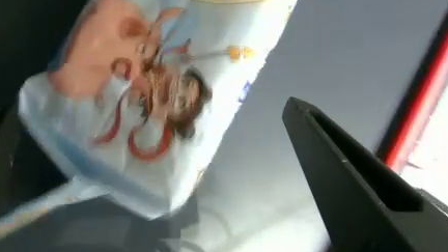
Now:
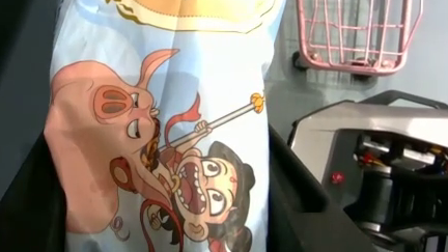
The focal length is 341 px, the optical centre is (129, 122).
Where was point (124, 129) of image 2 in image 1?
moved
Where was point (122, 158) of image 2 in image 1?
moved
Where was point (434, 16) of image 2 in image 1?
out of view
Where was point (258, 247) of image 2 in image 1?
moved
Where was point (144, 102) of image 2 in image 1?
moved
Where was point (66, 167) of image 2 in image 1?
moved
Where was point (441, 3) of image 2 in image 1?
out of view
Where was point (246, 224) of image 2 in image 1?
moved
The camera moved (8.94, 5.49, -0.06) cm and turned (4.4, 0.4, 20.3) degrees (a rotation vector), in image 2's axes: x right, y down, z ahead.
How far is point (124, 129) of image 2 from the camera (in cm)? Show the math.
In image 1: it moved, so can't triangulate
Estimated depth ~ 9.3 cm
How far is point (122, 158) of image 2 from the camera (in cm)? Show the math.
In image 1: it moved, so can't triangulate
Estimated depth ~ 9.2 cm
